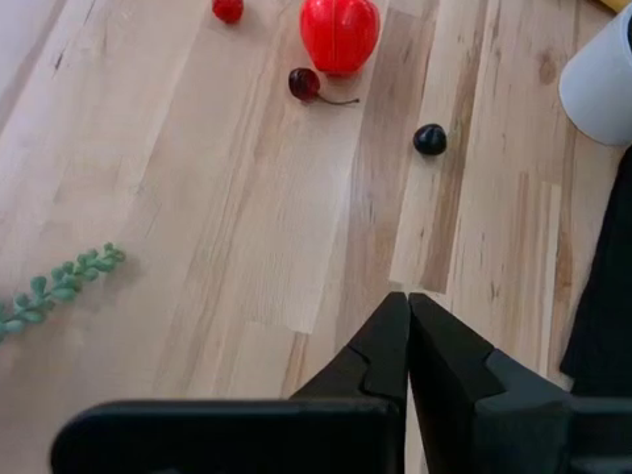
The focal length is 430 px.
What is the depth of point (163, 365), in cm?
26.0
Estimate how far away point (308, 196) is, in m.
0.306
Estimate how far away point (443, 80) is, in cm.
35.6
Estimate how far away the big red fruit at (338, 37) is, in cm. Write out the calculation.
Physical size ≈ 5.3 cm
Edges: (302, 37), (377, 37)
Size in the image = 377 − 302 = 75 px
Depth = focal length × physical size / size in the image = 430 × 5.3 / 75 = 30.4 cm
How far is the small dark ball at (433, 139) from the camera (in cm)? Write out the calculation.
Physical size ≈ 2.5 cm
Edges: (414, 139), (447, 139)
Size in the image = 447 − 414 = 33 px
Depth = focal length × physical size / size in the image = 430 × 2.5 / 33 = 32.6 cm
